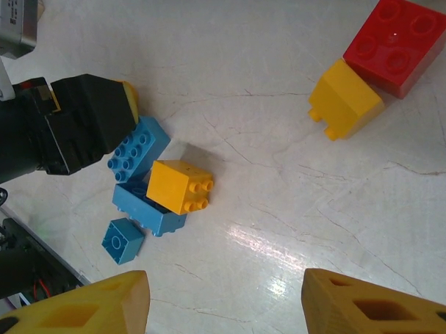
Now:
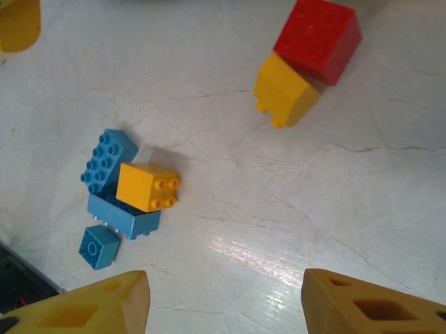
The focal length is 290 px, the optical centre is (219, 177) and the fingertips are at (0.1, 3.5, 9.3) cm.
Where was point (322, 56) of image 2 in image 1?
[404, 69]
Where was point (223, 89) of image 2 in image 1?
[270, 90]
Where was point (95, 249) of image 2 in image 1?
[119, 244]
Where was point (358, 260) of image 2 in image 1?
[409, 289]
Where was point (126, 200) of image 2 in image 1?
[157, 200]
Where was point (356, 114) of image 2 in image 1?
[426, 133]
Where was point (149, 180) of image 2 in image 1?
[184, 183]
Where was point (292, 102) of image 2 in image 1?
[358, 116]
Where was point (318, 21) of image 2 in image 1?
[405, 29]
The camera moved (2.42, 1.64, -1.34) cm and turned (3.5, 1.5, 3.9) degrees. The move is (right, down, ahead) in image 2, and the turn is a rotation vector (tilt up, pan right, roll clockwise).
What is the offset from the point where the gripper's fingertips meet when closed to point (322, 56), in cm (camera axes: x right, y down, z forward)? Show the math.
Match in image 1: (404, 69)
Lens distortion: small
Without the rotation = (404, 69) rotated by (-3.5, -1.5, -3.9) degrees = (383, 79)
Shift in x = 383 - 322 = 61 px
Pixels from centre = 383 - 219 = 164 px
Depth = (focal length * move right - pixels from centre * move ahead) / shift = (290 * 2.42 - 164 * (-1.34)) / 61 = (701.8 - (-219.76)) / 61 = 921.56 / 61 = 15.1 cm
Right of the camera = (x - centre x) * depth / focal length = (322 - 219) * 15.1 / 290 = 5.4 cm
Down from the camera = (y - centre y) * depth / focal length = (56 - 177) * 15.1 / 290 = -6.3 cm
Offset = (right, down, depth) - fingertips = (5.4, -6.3, 15.1) - (0.1, 3.5, 9.3) = (5.3, -9.8, 5.8) cm
Between the fingers? no
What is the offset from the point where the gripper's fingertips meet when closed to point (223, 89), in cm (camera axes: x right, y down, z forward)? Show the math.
Match in image 1: (270, 90)
Lens distortion: small
Without the rotation = (270, 90) rotated by (-3.5, -1.5, -3.9) degrees = (256, 106)
Shift in x = 256 - 223 = 33 px
Pixels from centre = 256 - 219 = 37 px
Depth = (focal length * move right - pixels from centre * move ahead) / shift = (290 * 2.42 - 37 * (-1.34)) / 33 = (701.8 - (-49.58)) / 33 = 751.38 / 33 = 22.8 cm
Right of the camera = (x - centre x) * depth / focal length = (223 - 219) * 22.8 / 290 = 0.3 cm
Down from the camera = (y - centre y) * depth / focal length = (89 - 177) * 22.8 / 290 = -6.9 cm
Offset = (right, down, depth) - fingertips = (0.3, -6.9, 22.8) - (0.1, 3.5, 9.3) = (0.2, -10.4, 13.5) cm
Between the fingers? no
